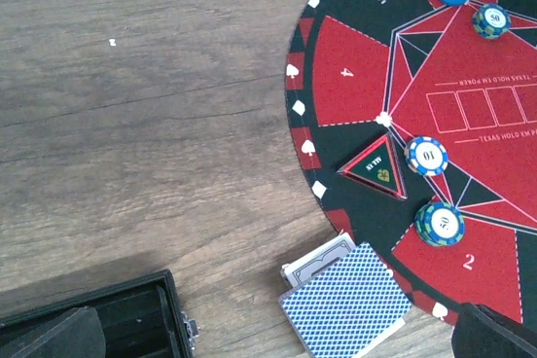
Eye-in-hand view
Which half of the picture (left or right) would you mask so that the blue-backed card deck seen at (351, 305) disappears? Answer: right
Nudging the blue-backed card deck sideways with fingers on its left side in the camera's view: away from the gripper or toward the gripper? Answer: away from the gripper
